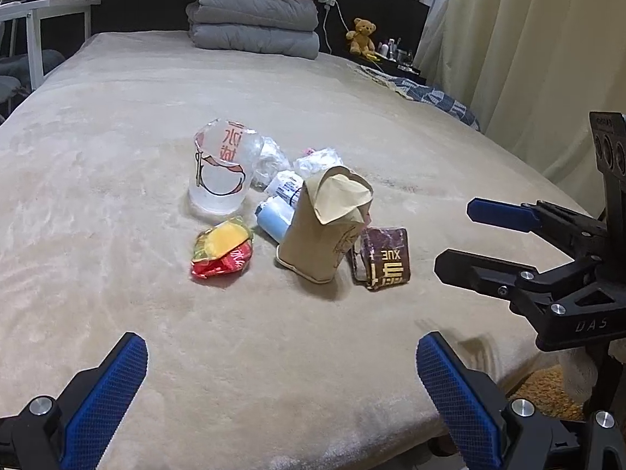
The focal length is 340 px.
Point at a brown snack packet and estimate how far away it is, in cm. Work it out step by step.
Pixel: (381, 253)
Edge pixels: (376, 227), (382, 287)
Size in pixels = sqrt((382 - 376)**2 + (287 - 227)**2) = 60 px
Real size ~ 5.8 cm
Depth = focal length * real size / size in pixels = 340 * 5.8 / 60 = 32.9 cm
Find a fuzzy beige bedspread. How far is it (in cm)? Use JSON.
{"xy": [53, 244], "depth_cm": 24.4}
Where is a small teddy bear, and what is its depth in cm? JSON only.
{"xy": [359, 39], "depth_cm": 184.8}
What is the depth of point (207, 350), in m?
0.215
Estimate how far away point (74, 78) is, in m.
0.644
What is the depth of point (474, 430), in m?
0.067
